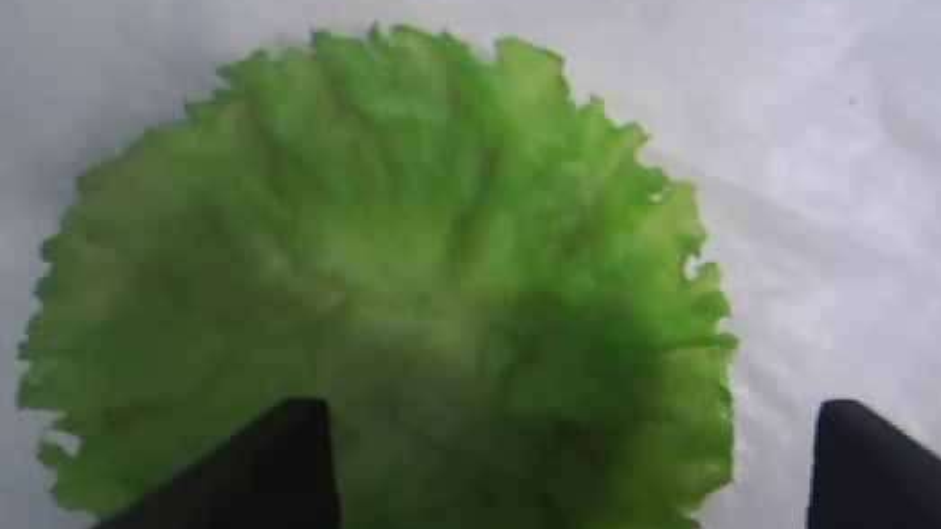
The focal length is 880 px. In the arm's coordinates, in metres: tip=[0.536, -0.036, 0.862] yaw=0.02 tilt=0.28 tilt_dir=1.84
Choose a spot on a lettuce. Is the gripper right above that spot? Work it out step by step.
Lettuce: at (387, 357)
Going straight down, the gripper lands at: (586, 400)
Offset right in the image ~ -0.034 m
Offset up in the image ~ 0.007 m
Image right, in the arm's axes = (cos(yaw), sin(yaw)) = (cos(0.02), sin(0.02)) = (1.000, 0.020)
Image up, in the arm's axes = (-sin(yaw), cos(yaw)) = (-0.020, 1.000)
Move = offset right * image right + offset up * image up = -0.034 * (1.000, 0.020) + 0.007 * (-0.020, 1.000) = (-0.034, 0.006) m
New position = tip + move = (0.536, -0.036) + (-0.034, 0.006) = (0.502, -0.030) m
Distance to move = sqrt((-0.034)**2 + 0.006**2) = 0.035 m
Lined up (within 0.02 m)? 0.035 >= 0.02, so no
